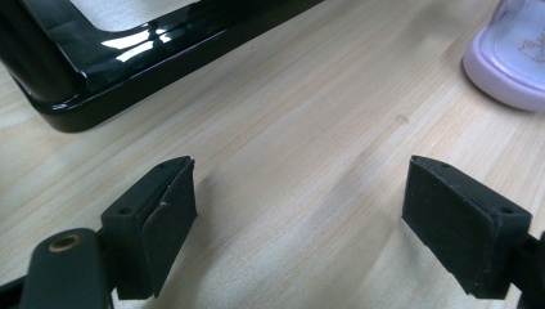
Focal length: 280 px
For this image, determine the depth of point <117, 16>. About 14.9 cm.
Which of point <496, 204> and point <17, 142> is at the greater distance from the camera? Point <17, 142> is the more distant one.
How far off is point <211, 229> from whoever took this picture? That's 10.0 cm.
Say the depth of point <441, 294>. It's about 9.6 cm away.
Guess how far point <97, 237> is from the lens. It's roughly 5.8 cm from the lens.
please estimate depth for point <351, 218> Depth: 10.7 cm.
